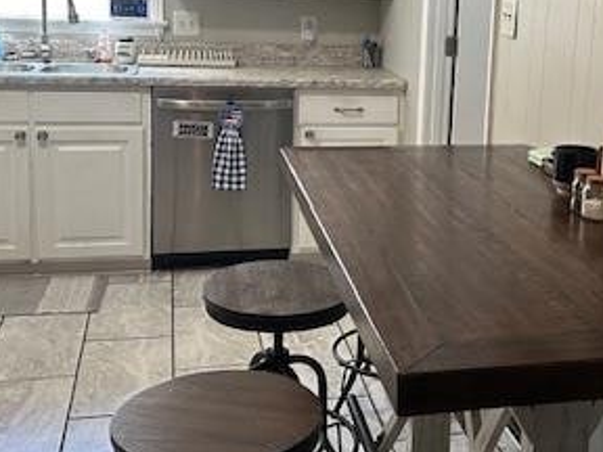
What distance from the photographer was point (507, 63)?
2897mm

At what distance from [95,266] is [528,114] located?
2396 mm

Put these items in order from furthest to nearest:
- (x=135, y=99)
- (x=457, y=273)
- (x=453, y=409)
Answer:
(x=135, y=99)
(x=457, y=273)
(x=453, y=409)

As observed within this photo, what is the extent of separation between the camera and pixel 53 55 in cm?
459

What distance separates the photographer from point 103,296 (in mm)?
4152

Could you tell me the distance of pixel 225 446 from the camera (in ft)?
5.47

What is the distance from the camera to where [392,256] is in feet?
5.39

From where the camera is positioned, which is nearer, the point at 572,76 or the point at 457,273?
the point at 457,273

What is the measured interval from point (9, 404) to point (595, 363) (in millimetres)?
2369

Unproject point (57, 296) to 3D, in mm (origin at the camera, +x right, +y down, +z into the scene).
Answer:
(-1012, 283, 4150)

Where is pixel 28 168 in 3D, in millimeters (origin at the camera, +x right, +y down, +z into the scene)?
(-1169, -260, 4216)

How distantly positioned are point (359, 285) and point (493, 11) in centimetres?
179

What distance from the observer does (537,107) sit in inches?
106

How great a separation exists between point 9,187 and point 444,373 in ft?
11.0

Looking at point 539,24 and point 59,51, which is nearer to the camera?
point 539,24

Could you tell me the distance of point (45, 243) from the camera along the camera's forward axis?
14.2 ft

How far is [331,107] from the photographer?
4.26m

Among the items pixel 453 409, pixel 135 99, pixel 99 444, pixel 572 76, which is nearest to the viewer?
pixel 453 409

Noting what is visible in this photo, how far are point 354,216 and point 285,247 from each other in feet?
8.59

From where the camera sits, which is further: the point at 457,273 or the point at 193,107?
the point at 193,107

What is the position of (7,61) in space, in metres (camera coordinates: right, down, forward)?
(-1.35, -0.77, 4.46)

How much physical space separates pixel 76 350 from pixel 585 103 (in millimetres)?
2133

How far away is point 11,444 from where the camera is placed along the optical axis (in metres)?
2.95
